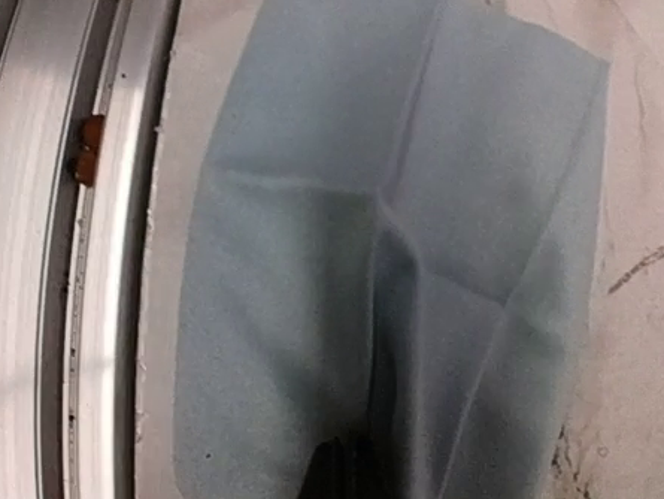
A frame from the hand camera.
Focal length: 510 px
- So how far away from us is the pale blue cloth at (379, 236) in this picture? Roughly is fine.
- About 11 centimeters.
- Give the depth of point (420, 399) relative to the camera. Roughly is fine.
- About 10 centimeters.
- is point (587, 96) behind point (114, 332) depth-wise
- Yes.
